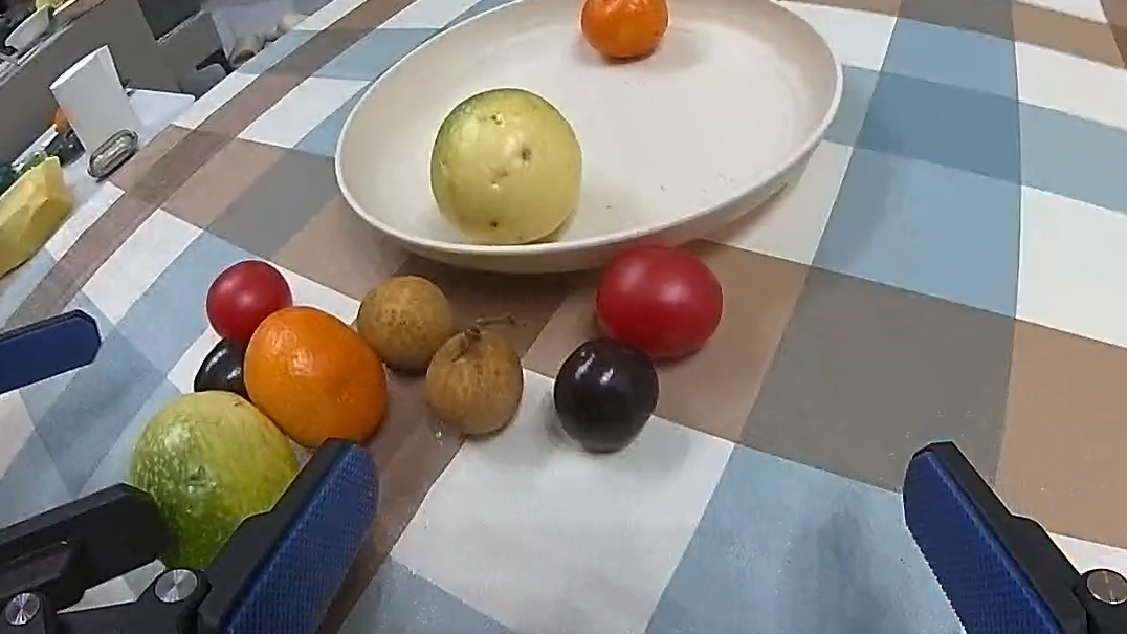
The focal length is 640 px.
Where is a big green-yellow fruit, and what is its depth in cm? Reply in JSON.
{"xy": [507, 159], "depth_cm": 18.9}
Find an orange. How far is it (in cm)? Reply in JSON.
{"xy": [315, 377], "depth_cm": 15.1}
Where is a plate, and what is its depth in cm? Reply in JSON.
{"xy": [688, 135], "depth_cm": 25.1}
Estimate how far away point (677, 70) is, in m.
0.286
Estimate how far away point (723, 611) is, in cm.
13.0
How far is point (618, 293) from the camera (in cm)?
16.9
